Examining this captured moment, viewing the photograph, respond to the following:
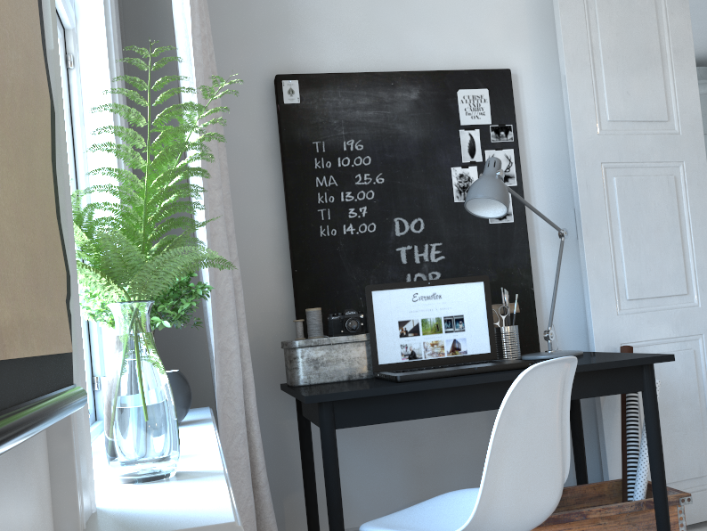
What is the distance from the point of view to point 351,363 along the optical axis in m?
2.64

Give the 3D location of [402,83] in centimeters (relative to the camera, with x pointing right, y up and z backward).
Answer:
(19, 71, -310)

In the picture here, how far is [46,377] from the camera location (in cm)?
64

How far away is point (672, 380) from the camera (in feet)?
10.3

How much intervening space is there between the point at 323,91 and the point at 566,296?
1.27 metres

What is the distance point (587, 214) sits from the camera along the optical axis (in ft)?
10.1

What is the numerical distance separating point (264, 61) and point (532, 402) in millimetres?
1847

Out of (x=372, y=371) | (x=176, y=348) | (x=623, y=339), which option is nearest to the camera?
(x=372, y=371)

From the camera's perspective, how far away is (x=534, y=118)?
128 inches

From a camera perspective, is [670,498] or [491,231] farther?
[491,231]

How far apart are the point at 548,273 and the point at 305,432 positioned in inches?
47.4

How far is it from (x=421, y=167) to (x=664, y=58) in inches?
45.5

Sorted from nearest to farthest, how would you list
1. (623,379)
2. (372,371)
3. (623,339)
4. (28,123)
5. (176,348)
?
(28,123), (623,379), (372,371), (176,348), (623,339)

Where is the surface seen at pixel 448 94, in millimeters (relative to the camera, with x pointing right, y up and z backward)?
(374, 671, -3132)

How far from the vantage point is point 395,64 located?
3.16 m

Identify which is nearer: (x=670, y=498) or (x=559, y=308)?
(x=670, y=498)

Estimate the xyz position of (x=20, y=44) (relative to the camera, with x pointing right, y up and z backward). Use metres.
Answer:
(-0.27, 0.18, -0.64)

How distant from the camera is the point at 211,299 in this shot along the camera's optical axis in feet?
6.63

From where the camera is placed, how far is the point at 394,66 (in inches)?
124

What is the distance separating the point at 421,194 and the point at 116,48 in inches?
52.7

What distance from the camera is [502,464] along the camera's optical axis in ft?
5.65

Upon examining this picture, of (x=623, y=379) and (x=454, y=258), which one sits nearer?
(x=623, y=379)

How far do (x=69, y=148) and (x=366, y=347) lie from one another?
116 centimetres
